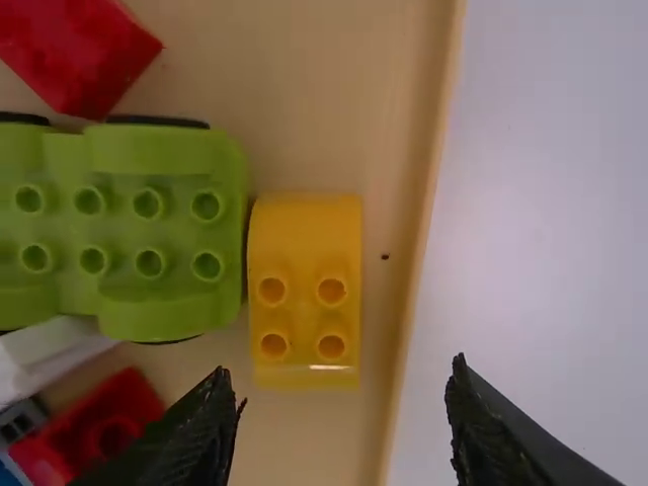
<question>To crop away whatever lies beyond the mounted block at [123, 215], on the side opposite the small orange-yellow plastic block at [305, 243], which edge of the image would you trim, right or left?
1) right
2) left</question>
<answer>2)</answer>
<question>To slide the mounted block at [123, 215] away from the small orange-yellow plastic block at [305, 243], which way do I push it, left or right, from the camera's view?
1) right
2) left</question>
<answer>2)</answer>
